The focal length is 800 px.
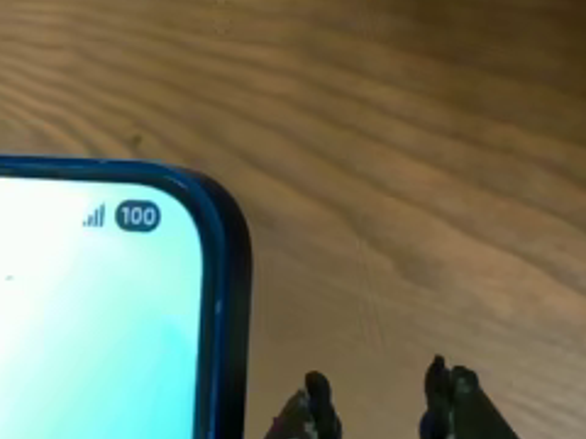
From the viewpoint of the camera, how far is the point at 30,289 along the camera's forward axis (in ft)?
0.282

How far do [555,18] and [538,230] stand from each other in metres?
0.060

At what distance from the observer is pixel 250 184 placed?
1.037 ft

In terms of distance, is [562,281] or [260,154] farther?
[260,154]

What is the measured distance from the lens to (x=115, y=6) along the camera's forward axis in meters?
0.413

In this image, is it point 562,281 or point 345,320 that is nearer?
point 562,281

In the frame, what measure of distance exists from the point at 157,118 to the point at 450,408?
12.16 inches

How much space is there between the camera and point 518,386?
219 mm

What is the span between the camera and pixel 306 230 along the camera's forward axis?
11.41 inches

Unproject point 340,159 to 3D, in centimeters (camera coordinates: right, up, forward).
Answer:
(1.7, 2.1, 27.8)

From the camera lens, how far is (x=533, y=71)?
8.69 inches

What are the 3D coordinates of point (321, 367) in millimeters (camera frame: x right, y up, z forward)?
(10, -51, 279)

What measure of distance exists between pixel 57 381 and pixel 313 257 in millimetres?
204

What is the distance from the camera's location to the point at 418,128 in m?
0.252

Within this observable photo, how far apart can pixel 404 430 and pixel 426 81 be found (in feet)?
0.361

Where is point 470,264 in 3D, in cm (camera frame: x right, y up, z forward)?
(5.3, -1.3, 23.4)

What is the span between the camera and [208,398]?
3.07 inches

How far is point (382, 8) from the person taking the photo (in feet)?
0.878

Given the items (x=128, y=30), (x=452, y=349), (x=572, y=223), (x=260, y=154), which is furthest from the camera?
(x=128, y=30)

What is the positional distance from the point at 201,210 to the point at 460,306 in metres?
0.169

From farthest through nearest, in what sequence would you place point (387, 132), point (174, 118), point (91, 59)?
point (91, 59) > point (174, 118) > point (387, 132)

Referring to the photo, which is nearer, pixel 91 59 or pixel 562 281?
pixel 562 281
